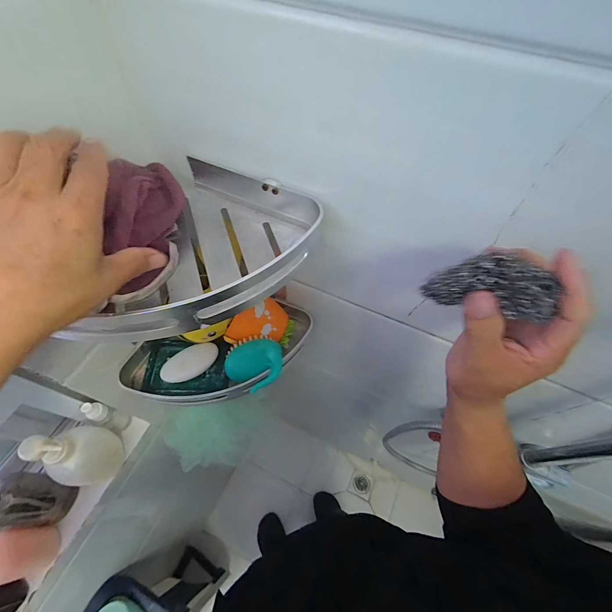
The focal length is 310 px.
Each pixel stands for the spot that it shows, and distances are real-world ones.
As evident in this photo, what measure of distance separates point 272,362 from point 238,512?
114.8 cm

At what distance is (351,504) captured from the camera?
1.320 metres

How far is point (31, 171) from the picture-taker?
19.8 cm

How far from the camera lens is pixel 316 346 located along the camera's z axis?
132.5cm

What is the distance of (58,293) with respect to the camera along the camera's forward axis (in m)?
0.184

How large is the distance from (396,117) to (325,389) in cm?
121.0

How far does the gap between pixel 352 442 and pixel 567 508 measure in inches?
29.46

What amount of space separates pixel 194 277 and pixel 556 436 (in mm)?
608

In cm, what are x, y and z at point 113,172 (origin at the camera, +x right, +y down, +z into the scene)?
(-17.6, -12.2, 28.6)

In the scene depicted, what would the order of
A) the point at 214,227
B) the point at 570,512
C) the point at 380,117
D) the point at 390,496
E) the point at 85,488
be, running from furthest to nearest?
the point at 390,496 → the point at 570,512 → the point at 85,488 → the point at 214,227 → the point at 380,117

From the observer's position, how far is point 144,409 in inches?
24.42

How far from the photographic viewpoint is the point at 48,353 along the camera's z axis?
34.5cm

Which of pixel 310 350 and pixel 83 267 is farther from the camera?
pixel 310 350

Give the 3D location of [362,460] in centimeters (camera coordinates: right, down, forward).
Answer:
(24.9, 68.1, 137.7)

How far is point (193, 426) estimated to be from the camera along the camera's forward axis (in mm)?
633

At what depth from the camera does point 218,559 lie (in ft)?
3.960

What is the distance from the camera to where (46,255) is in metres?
0.180

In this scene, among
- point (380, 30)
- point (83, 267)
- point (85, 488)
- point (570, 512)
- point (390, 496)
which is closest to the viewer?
point (83, 267)

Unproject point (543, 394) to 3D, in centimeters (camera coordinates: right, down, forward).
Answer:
(32.1, 12.0, 42.2)

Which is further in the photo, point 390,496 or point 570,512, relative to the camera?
point 390,496

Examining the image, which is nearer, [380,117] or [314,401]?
[380,117]

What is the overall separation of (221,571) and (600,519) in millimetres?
1115

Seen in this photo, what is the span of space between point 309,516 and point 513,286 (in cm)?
141.5
